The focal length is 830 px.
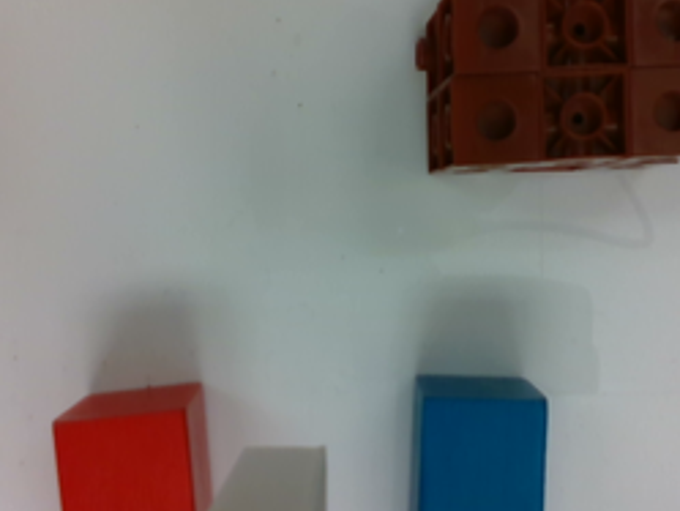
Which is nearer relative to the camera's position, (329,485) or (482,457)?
(482,457)

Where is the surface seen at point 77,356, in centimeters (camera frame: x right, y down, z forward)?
(-6.5, 2.5, 21.2)

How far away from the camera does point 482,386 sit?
201 mm

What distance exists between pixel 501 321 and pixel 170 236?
0.284ft

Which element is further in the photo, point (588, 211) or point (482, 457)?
point (588, 211)

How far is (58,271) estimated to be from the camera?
21.1 centimetres

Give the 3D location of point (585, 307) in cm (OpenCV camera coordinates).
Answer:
(6.3, 1.3, 21.5)

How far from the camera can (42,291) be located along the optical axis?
211 mm

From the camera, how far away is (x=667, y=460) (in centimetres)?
21.7

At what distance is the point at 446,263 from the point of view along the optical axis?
21.3 cm

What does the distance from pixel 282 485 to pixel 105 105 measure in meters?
0.12

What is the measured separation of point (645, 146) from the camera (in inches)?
6.89

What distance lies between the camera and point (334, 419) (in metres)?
0.21

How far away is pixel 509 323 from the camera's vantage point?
0.704 feet

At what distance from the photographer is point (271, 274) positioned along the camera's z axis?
212 mm

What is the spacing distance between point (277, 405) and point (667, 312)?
104 mm

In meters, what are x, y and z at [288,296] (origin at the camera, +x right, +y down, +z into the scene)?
(-0.013, 0.010, 0.213)

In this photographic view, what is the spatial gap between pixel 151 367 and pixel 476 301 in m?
0.08

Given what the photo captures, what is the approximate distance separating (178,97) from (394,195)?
0.06 m

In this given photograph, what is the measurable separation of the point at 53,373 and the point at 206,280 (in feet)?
0.14

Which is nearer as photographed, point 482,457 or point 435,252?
point 482,457
